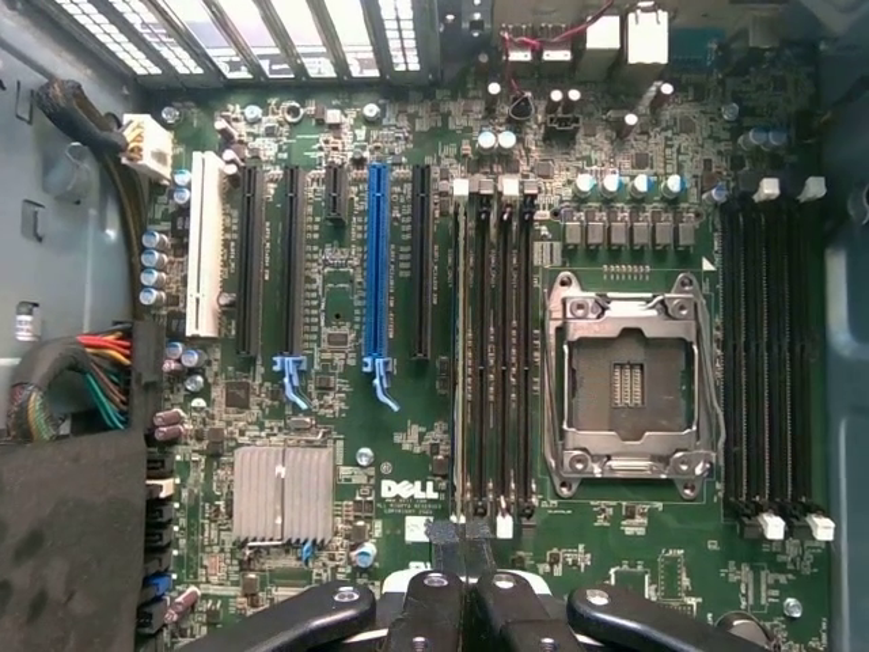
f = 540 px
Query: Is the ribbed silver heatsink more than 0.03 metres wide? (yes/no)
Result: Yes
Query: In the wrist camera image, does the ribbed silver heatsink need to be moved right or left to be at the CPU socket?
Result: right
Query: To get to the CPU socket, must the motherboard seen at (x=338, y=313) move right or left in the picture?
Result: right
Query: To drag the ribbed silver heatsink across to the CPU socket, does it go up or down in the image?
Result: up
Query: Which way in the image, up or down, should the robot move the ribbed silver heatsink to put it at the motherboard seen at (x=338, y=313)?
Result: up
